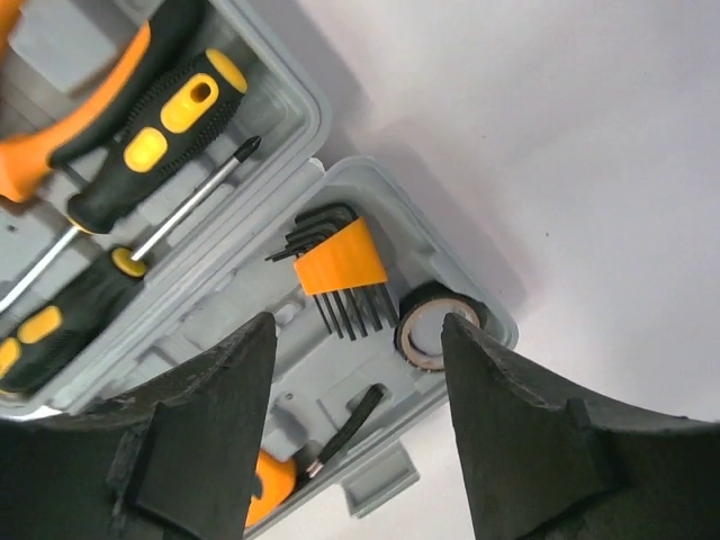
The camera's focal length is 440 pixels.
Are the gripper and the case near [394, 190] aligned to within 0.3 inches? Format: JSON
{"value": false}
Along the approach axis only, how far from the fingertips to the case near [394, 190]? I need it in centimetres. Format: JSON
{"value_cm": 5.4}
